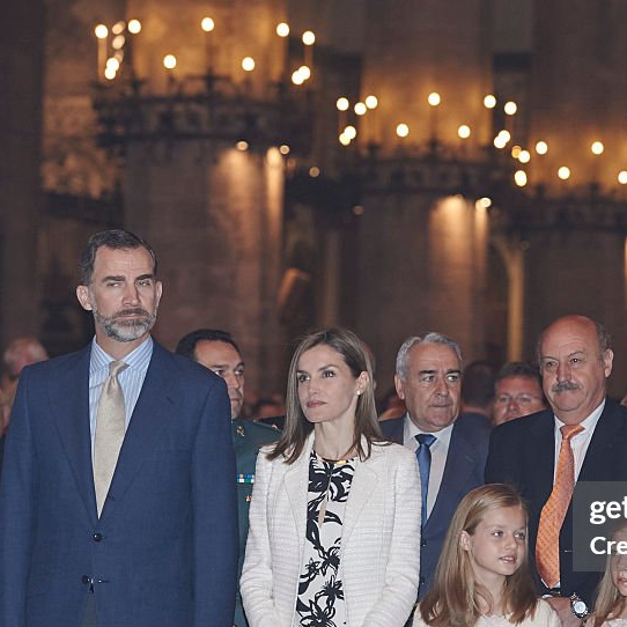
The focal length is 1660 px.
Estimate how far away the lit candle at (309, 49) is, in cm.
1486.7
